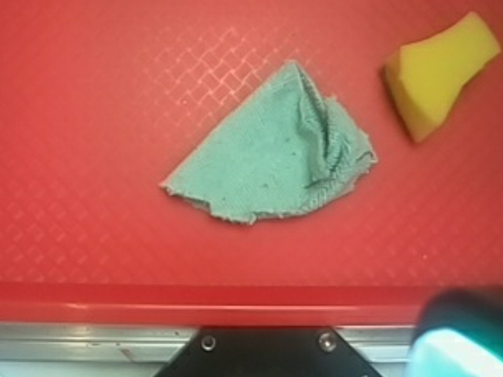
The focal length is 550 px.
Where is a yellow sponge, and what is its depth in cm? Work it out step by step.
Pixel: (439, 76)
Edge pixels: (394, 106), (492, 33)
Span in pixels = √((492 - 394)² + (106 - 33)²) = 122 px
True span ≈ 6.1 cm
Depth = focal length · true span / span in pixels = 550 · 6.1 / 122 = 27.5 cm
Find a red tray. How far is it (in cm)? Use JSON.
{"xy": [212, 295], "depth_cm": 28.1}
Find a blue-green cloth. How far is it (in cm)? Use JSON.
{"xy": [277, 151], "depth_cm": 28.4}
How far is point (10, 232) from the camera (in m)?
0.291
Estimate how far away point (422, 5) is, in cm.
30.0
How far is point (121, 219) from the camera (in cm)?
29.1
